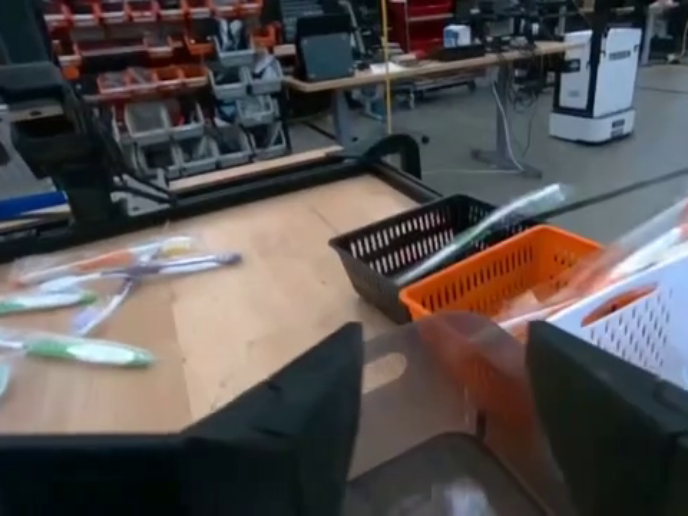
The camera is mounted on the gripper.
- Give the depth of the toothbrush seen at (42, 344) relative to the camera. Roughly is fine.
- 38 centimetres
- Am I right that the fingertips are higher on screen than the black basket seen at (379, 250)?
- no
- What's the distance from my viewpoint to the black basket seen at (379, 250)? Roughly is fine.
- 42 centimetres
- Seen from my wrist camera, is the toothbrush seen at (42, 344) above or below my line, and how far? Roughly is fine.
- down by 14 centimetres
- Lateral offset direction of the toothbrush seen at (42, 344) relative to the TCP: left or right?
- left
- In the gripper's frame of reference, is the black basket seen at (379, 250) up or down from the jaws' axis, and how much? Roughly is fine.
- down by 8 centimetres
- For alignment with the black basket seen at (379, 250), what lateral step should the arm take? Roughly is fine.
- left by 3 centimetres
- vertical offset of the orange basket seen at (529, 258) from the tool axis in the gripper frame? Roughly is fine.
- down by 8 centimetres
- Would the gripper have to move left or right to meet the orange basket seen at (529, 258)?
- right
